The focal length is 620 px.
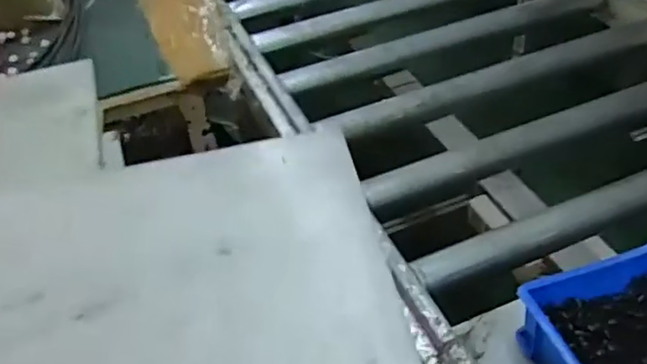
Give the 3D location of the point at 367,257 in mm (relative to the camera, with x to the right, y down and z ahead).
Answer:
(37, 63, 509)

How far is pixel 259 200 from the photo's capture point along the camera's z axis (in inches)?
23.34

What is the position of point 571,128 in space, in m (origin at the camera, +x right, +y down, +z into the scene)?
(0.323, -0.068, 0.796)

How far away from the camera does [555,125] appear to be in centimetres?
81.4

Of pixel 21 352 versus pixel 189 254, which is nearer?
pixel 21 352

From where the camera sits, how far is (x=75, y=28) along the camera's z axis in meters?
1.196

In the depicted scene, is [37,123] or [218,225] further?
[37,123]

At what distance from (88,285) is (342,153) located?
0.868 feet

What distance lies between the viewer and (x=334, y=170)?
2.011 feet

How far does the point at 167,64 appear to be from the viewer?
1038 mm

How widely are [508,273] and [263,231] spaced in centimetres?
27.0

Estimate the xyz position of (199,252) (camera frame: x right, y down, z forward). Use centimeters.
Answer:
(-10.6, 6.2, 54.6)

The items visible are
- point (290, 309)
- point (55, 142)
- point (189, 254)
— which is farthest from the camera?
point (55, 142)

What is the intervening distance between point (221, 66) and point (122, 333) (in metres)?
0.616

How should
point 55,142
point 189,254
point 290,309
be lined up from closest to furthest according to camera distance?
1. point 290,309
2. point 189,254
3. point 55,142

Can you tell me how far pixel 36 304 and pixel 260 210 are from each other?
20.0 centimetres

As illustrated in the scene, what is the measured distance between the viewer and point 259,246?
54.3 cm

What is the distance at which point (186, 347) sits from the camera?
0.476 meters

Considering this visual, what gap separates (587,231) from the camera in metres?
0.664

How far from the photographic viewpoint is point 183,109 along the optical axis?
41.41 inches

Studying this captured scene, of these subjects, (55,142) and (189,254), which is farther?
(55,142)

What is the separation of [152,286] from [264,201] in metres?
0.129

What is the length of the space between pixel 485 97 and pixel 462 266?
76.8 centimetres
